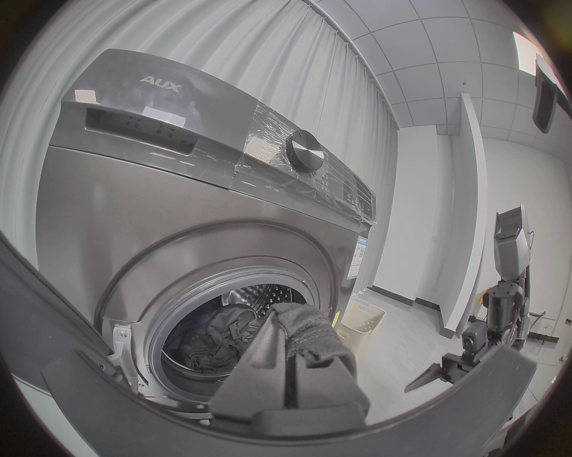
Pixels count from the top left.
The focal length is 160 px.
Checking: how far is the surface at 377,257 from the surface at 386,117? Answer: My estimate is 2.146 m.
does the camera sit more than 0.9 m from the surface at 377,257
True or false? Answer: True.
Distance, the surface at 164,153 to the surface at 159,217? Answer: About 0.060 m.
